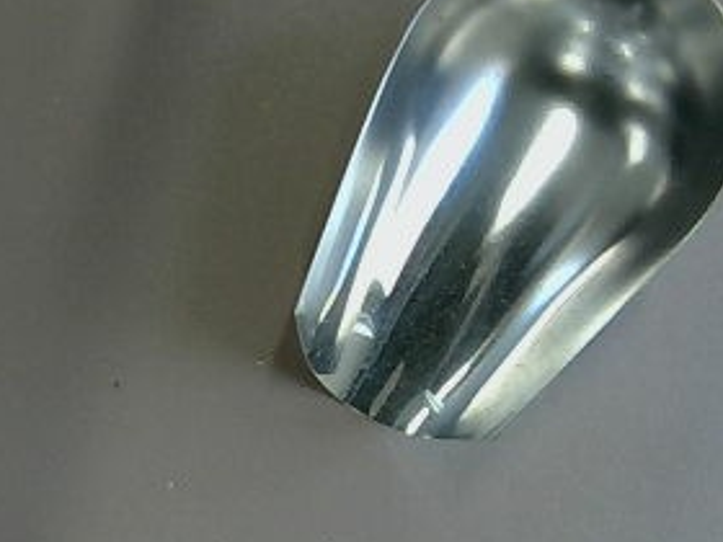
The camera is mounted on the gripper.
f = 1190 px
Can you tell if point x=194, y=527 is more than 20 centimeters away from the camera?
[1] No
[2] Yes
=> 2
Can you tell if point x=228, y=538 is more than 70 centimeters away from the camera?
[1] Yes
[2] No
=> 2
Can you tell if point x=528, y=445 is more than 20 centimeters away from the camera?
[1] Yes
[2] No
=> 1
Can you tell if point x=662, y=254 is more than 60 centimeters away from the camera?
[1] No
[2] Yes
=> 1
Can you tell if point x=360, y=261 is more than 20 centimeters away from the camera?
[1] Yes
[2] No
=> 1
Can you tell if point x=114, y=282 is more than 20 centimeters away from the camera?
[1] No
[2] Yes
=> 2
